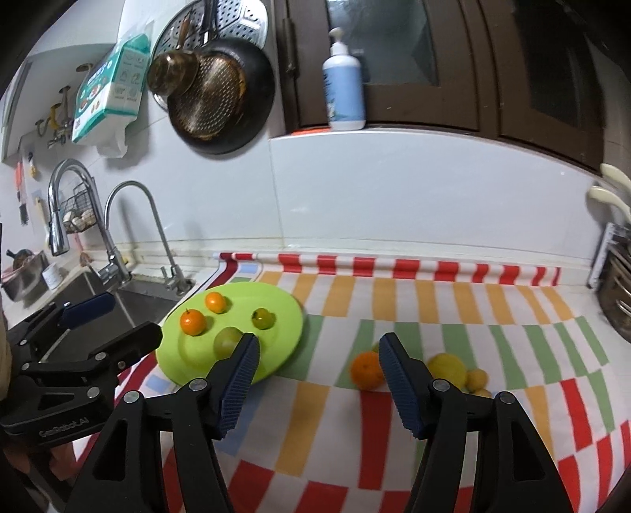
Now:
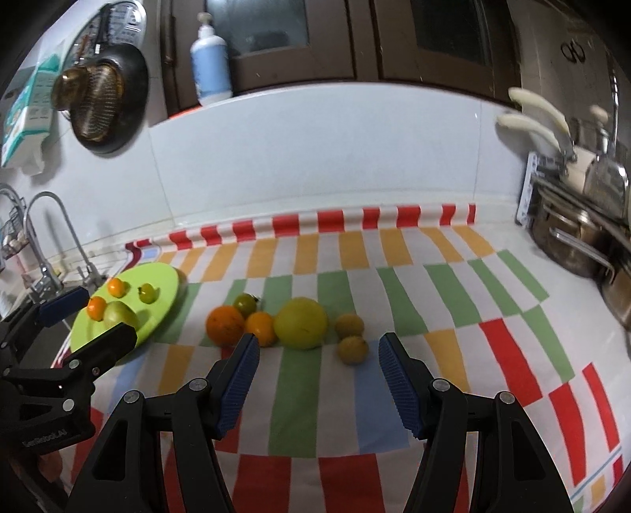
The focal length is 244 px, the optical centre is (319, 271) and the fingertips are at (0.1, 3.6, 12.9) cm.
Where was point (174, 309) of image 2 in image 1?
[301, 343]
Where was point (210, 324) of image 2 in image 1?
[357, 370]
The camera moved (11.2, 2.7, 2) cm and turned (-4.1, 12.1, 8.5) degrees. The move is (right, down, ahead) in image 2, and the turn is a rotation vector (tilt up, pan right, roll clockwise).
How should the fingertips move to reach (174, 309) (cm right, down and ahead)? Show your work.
Same point in image 1: (301, 343)
Lens distortion: too large to triangulate
Depth ≈ 28.5 cm
Right of the camera ≈ -19.5 cm
Down from the camera ≈ 5.2 cm
From the fingertips = (right, down, depth) - fingertips = (-19.5, 5.2, 28.5) - (0.1, 3.6, 12.9) = (-19.6, 1.6, 15.6) cm
Between the fingers? no
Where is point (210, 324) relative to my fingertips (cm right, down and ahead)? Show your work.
Same point in image 1: (357, 370)
Lens distortion: too large to triangulate
Depth ≈ 22.0 cm
Right of the camera ≈ -10.7 cm
Down from the camera ≈ 5.3 cm
From the fingertips = (right, down, depth) - fingertips = (-10.7, 5.3, 22.0) - (0.1, 3.6, 12.9) = (-10.8, 1.7, 9.1) cm
Between the fingers? no
